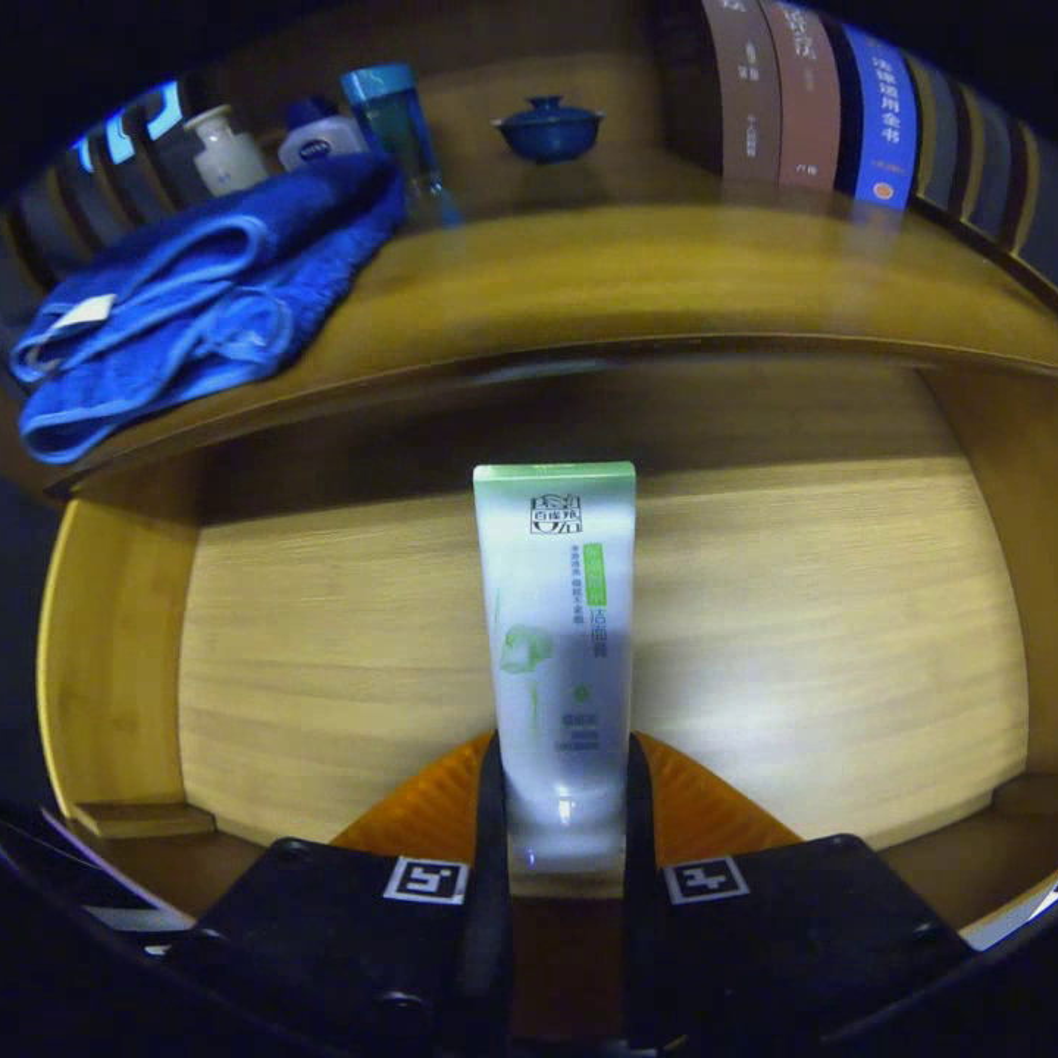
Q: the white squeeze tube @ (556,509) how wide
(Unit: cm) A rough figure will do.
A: 3 cm
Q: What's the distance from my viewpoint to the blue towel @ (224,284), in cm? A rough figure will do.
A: 11 cm
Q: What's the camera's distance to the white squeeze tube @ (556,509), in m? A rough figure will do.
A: 0.10 m
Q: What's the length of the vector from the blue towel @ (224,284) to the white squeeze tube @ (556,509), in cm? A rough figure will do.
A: 15 cm
